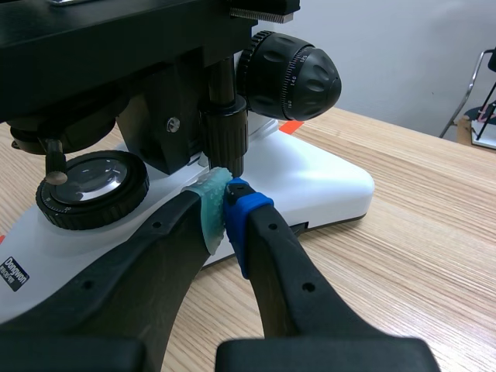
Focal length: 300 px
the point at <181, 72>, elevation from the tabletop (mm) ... 141
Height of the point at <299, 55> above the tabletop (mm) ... 145
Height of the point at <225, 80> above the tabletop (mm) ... 147
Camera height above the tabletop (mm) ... 207
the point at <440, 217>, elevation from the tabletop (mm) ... 0
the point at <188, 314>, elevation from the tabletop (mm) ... 0
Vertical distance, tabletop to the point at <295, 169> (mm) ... 54
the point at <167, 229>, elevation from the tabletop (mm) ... 137
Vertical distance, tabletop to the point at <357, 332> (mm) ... 148
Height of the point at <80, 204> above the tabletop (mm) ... 86
